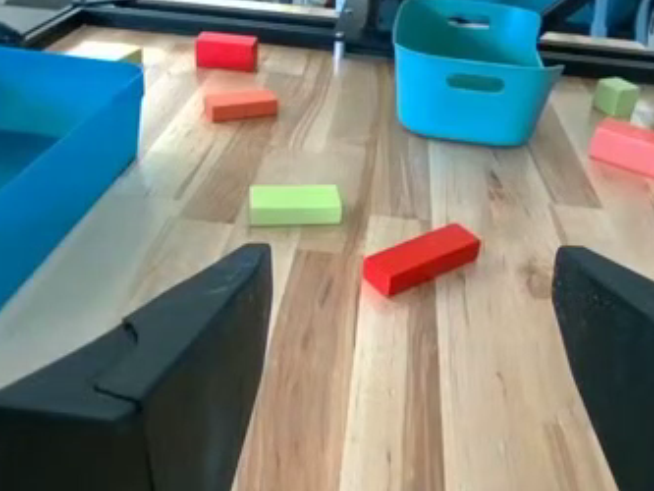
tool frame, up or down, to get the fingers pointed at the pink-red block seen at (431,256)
The gripper should go down.
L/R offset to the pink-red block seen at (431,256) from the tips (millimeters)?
Probably 27 mm to the right.
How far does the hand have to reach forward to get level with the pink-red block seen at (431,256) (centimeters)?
Roughly 24.7 cm ahead of the tips.
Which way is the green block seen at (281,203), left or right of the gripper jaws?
Left, I think.
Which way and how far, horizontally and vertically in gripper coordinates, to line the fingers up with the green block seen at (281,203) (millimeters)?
The gripper should go 68 mm to the left and 113 mm down.
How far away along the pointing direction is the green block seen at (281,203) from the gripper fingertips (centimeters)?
That'd be 29.5 cm.
